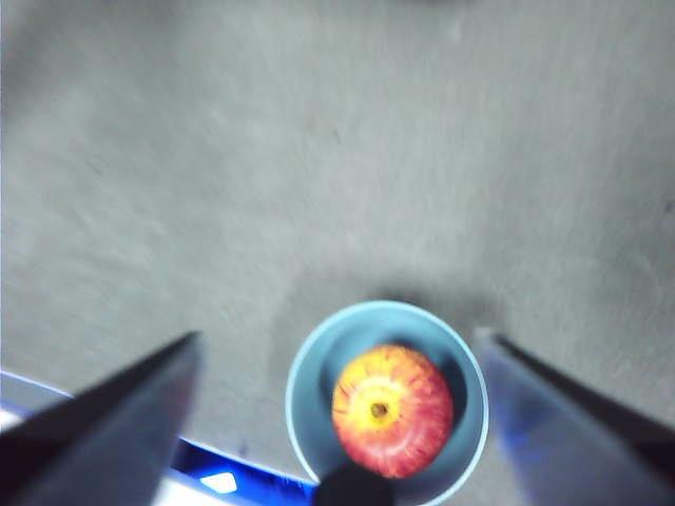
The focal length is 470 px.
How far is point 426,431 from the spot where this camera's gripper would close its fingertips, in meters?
0.160

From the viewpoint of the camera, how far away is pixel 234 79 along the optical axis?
16.58 inches

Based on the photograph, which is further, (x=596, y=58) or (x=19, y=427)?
(x=596, y=58)

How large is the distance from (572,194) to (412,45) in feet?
0.584

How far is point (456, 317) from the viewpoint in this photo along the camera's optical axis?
1.130 ft

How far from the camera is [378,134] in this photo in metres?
0.388

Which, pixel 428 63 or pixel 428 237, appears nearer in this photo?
pixel 428 237

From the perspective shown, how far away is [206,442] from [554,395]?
31.5 cm

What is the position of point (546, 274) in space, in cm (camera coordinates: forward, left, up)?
(34.1, -14.3, -1.7)

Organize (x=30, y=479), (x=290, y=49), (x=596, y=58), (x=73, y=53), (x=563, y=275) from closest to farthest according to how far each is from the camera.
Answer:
1. (x=30, y=479)
2. (x=563, y=275)
3. (x=596, y=58)
4. (x=290, y=49)
5. (x=73, y=53)

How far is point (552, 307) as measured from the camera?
33.5cm

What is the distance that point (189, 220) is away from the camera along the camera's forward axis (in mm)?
397

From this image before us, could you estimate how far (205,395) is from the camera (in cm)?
36.0

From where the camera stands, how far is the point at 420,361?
28.6 cm

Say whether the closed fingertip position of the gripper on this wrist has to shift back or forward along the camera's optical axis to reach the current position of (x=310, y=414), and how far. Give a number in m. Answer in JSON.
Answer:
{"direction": "forward", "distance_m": 0.175}

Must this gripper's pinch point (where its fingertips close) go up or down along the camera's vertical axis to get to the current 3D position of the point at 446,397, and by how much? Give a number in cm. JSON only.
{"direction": "down", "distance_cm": 6.0}

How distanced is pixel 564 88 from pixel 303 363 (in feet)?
0.943

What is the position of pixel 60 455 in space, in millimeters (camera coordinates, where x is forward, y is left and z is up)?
(72, 43, -31)

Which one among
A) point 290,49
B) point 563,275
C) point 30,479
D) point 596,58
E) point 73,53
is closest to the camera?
point 30,479

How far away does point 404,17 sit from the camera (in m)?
0.407

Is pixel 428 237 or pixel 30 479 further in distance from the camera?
pixel 428 237

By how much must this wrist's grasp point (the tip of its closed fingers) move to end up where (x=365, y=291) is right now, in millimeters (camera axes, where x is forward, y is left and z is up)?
(226, -15, -5)

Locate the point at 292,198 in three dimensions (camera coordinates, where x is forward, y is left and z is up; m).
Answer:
(0.387, 0.044, 0.043)

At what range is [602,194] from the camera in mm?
347

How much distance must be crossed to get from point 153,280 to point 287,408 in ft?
0.564

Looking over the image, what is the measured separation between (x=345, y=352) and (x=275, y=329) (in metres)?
0.063

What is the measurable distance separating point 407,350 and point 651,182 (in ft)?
0.716
